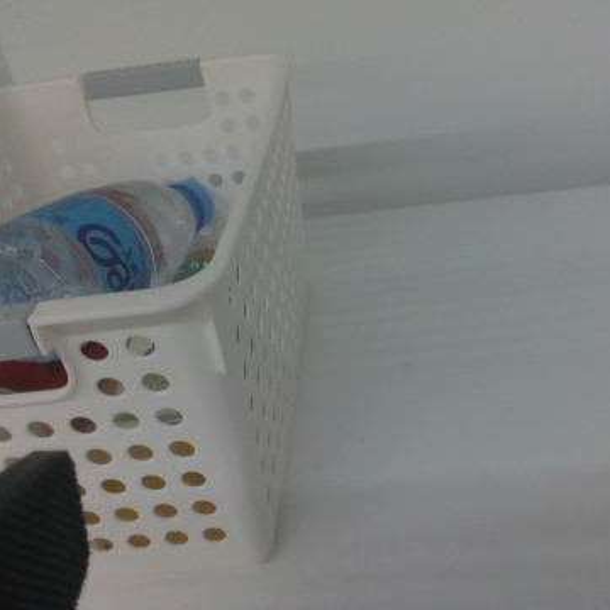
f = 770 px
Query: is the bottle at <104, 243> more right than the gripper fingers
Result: no
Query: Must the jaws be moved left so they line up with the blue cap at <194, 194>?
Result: yes
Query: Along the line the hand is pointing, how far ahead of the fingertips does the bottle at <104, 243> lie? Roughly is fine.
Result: 24 cm
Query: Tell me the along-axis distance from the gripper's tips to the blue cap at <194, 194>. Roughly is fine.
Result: 36 cm
